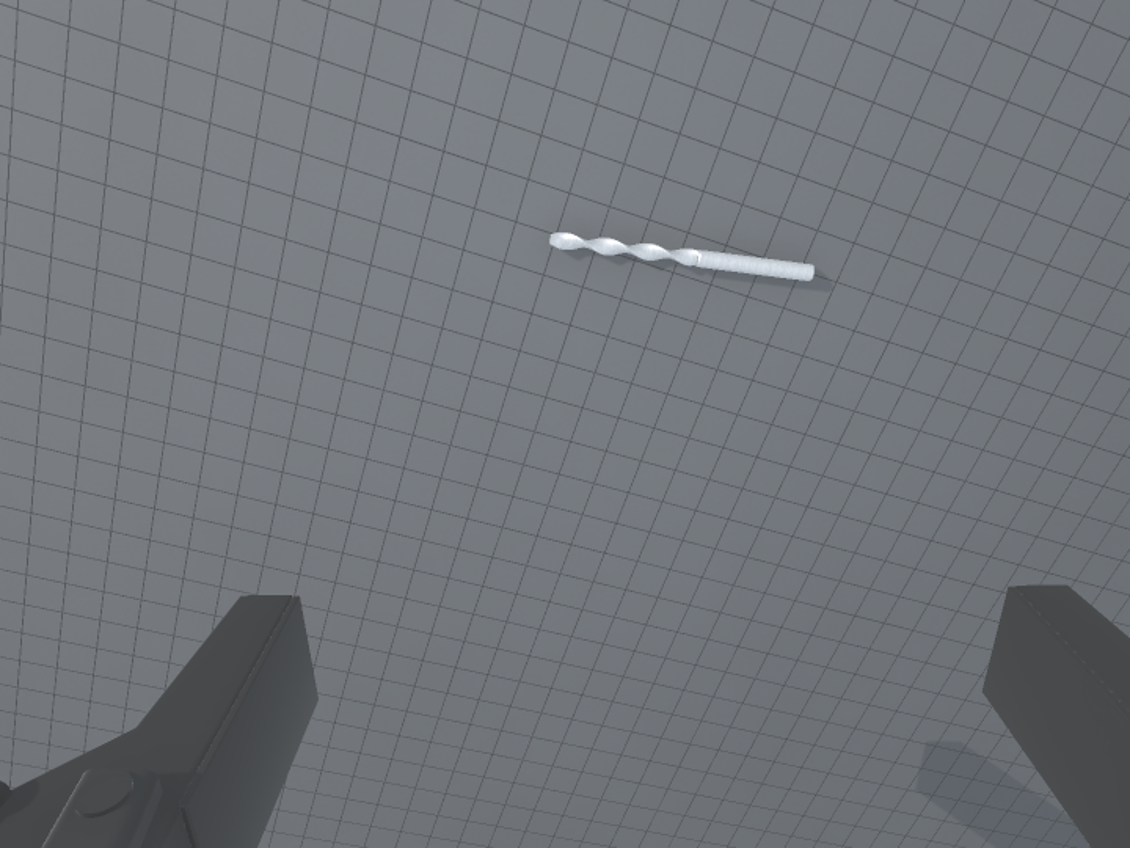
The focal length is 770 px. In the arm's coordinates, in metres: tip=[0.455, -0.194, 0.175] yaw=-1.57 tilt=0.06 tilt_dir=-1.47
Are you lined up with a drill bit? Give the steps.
Drill bit: at (689, 256)
Going straight down, the gripper lands at: (590, 401)
Offset right in the image ≈ 0.023 m
Offset up in the image ≈ 0.034 m
Image right, in the arm's axes = (cos(yaw), sin(yaw)) = (cos(-1.57), sin(-1.57)) = (0.001, -1.000)
Image up, in the arm's axes = (-sin(yaw), cos(yaw)) = (1.000, 0.001)
Move = offset right × image right + offset up × image up = 0.023 × (0.001, -1.000) + 0.034 × (1.000, 0.001) = (0.034, -0.023) m
New position = tip + move = (0.455, -0.194) + (0.034, -0.023) = (0.489, -0.217) m
Distance to move = √(0.034² + (-0.023)²) = 0.041 m
Lined up (within 0.02 m)? 0.041 ≥ 0.02, so no
